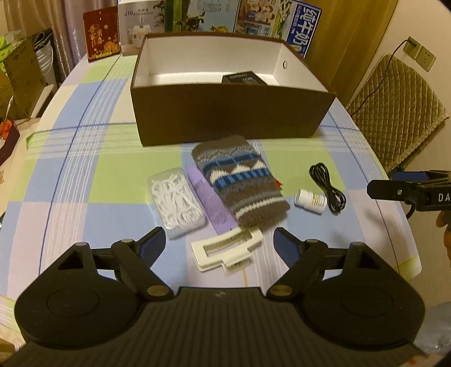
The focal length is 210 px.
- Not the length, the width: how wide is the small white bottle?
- 29 mm
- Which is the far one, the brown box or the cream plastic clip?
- the brown box
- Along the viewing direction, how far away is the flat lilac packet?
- 275 mm
